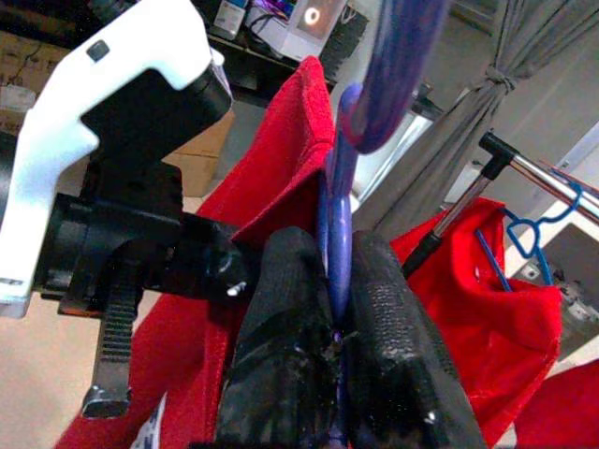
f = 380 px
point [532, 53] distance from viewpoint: 108.3 cm
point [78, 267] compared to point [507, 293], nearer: point [78, 267]
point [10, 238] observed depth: 11.0 cm
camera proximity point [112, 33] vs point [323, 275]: point [323, 275]
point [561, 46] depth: 103.5 cm
